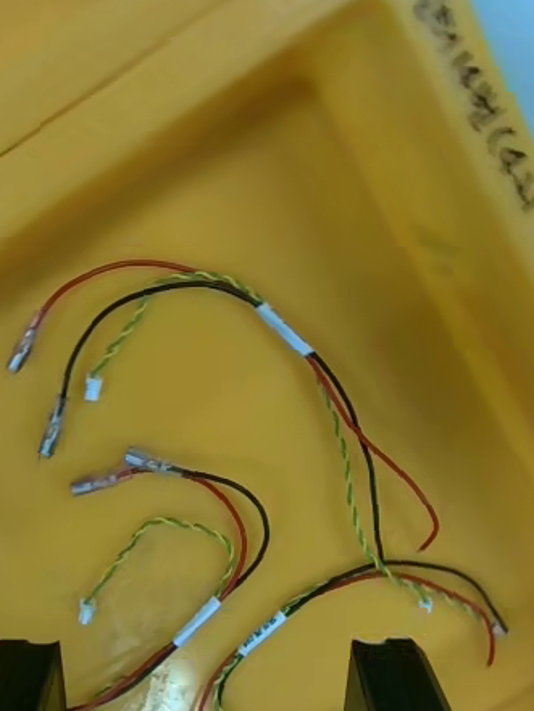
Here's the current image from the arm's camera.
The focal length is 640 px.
Input: Pixel x=526, y=255 vs pixel x=513, y=421: is the first one nearer the camera?
A) Yes
B) No
Output: A)
Input: Tell me the distance from the viewpoint to pixel x=339, y=302.
A) 9 inches
B) 6 inches
Output: A)
Input: Depth to pixel x=120, y=291, please.
A) 16 inches
B) 32 inches
C) 4 inches
D) 8 inches
Output: D)
Input: Find the depth of pixel x=239, y=113.
A) 8 inches
B) 12 inches
Output: A)
